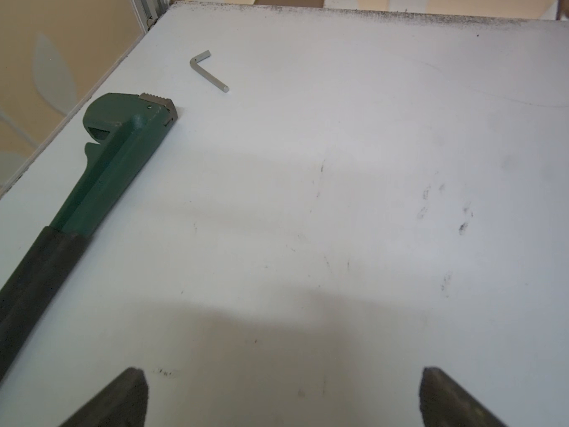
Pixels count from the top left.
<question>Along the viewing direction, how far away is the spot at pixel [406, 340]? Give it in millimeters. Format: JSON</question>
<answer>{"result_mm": 138}</answer>
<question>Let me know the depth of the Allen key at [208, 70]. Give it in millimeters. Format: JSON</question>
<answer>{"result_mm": 281}</answer>
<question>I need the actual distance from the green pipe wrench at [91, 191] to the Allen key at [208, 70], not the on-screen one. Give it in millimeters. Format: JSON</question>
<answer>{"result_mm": 164}</answer>
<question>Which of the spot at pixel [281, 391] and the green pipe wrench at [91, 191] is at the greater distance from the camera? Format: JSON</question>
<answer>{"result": "green pipe wrench at [91, 191]"}</answer>
